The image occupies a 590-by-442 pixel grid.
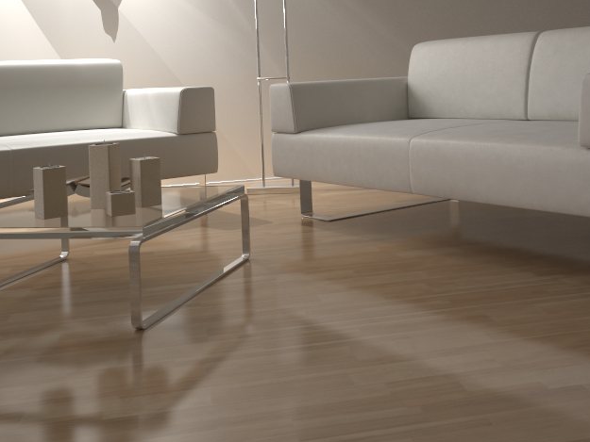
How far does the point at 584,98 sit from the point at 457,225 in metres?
1.13

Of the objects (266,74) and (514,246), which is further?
(266,74)

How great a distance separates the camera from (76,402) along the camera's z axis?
172 cm

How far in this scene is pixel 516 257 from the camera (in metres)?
2.64

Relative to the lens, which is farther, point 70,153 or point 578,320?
point 70,153

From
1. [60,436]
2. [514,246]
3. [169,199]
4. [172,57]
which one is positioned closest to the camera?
[60,436]

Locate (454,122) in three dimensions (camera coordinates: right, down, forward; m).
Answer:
(0.60, -0.36, 3.06)

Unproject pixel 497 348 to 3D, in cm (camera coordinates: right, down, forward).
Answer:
(44, 27, 184)

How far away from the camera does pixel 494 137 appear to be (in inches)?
99.3

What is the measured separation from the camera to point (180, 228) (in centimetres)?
354

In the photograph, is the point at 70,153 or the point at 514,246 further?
the point at 70,153

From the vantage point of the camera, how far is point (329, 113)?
11.3ft

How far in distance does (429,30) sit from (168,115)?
201 cm

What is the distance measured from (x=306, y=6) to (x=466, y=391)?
3621mm

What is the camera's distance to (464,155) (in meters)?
2.56

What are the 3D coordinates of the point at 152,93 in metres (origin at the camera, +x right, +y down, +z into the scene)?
(-0.67, -0.59, 3.88)

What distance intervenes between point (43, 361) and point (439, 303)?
954 mm

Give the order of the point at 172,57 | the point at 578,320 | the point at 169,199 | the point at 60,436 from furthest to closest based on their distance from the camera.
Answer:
the point at 172,57 > the point at 169,199 > the point at 578,320 > the point at 60,436

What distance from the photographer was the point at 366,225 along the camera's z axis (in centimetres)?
334

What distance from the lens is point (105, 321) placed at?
2254mm

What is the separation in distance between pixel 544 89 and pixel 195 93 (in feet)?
5.01

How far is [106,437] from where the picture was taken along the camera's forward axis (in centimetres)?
155

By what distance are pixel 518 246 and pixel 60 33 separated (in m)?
3.04
